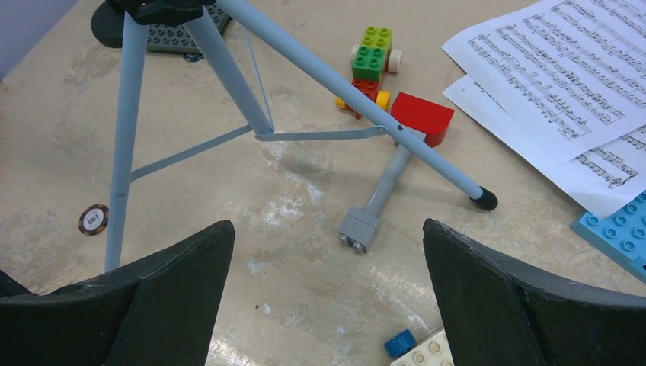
Suppose someone pokes the sheet music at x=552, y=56 so it slides right in the picture; does it go away from the centre or toward the centre of the frame? Answer in JSON.
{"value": "away from the centre"}
Hit the sheet music sideways toward the nearest side edge of the frame. Which way is that, left or right? Answer in JSON.
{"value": "right"}
